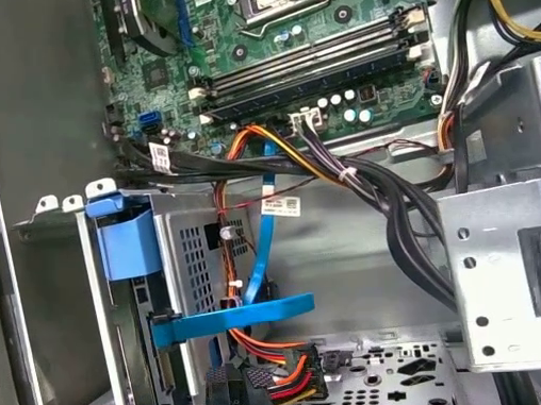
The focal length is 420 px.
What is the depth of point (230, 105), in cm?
28.8
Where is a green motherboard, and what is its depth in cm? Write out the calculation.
Pixel: (236, 40)
Opposite edges: (102, 60), (433, 60)
Span in the image = 433 - 102 = 331 px
True span ~ 25.3 cm
Distance from the camera = focal length * true span / span in the image = 420 * 25.3 / 331 = 32.1 cm
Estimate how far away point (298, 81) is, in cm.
28.9
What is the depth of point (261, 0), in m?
0.299
